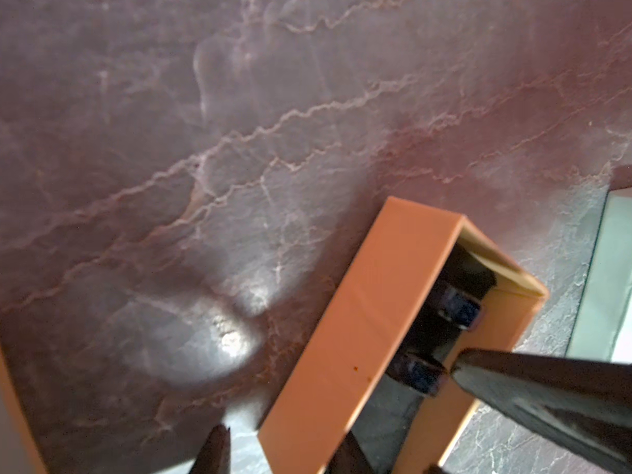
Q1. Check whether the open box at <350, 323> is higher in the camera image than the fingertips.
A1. yes

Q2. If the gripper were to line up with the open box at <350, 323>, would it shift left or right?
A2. right

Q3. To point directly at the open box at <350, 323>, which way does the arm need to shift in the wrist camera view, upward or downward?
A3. up

